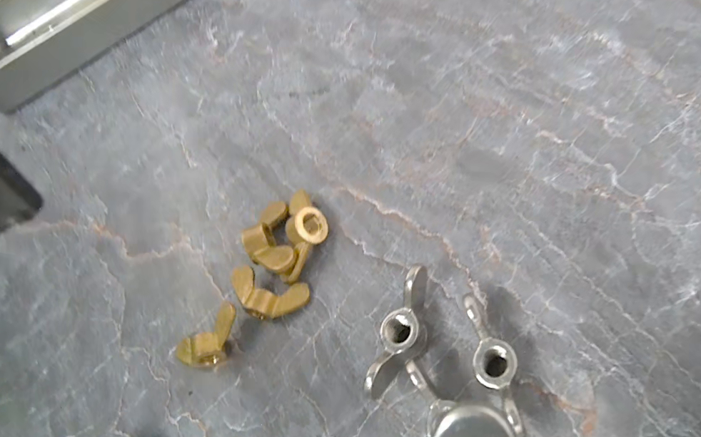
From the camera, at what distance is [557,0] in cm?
26.9

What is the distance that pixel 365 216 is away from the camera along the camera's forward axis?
0.256 meters

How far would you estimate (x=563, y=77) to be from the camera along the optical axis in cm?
24.4

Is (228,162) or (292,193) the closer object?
(292,193)

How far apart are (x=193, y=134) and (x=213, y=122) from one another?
1.5 cm

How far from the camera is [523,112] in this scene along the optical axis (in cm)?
24.5

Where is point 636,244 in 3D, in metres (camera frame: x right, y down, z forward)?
(0.126, 0.010, 0.194)

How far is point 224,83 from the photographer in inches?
13.60

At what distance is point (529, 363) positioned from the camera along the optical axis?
191mm

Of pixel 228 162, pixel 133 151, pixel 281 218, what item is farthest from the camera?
pixel 133 151

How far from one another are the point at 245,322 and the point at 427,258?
0.098 metres

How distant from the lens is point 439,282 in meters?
0.223

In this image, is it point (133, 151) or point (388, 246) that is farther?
point (133, 151)

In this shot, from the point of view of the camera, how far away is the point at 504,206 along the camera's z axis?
0.227 metres

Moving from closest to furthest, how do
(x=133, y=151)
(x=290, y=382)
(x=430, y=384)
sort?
(x=430, y=384)
(x=290, y=382)
(x=133, y=151)

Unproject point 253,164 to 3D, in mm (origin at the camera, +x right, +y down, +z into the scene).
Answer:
(-55, -30, 303)

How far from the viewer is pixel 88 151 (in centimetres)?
36.6

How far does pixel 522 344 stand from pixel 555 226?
5.4 cm

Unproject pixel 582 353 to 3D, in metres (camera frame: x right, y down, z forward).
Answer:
(0.096, 0.052, 0.184)

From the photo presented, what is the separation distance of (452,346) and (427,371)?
1.5cm

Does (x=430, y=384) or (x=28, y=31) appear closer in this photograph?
(x=430, y=384)

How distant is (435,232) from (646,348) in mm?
105

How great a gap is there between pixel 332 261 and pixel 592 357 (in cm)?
13.1
